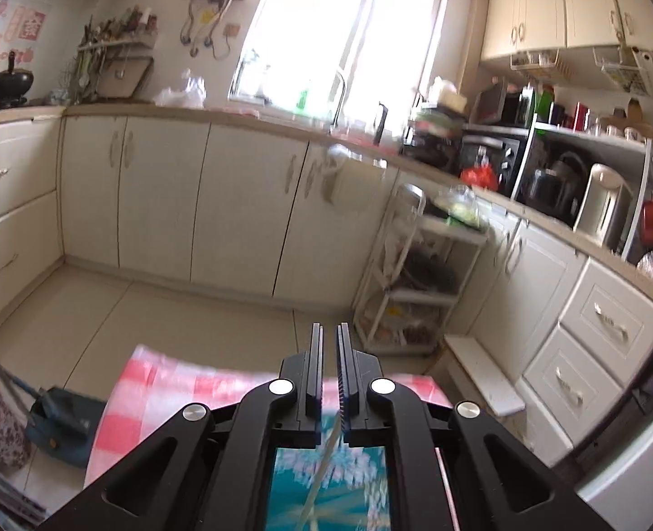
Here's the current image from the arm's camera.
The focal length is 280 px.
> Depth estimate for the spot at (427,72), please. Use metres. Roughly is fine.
1.33 metres, roughly.
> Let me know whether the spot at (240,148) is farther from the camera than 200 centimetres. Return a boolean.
false
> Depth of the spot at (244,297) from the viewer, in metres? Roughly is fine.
1.18 metres or so.
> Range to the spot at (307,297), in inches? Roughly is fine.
It's 48 inches away.
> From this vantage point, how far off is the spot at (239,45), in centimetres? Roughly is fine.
I'd estimate 110 centimetres.
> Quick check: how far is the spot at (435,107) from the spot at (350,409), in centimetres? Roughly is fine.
Around 153 centimetres, point to point.
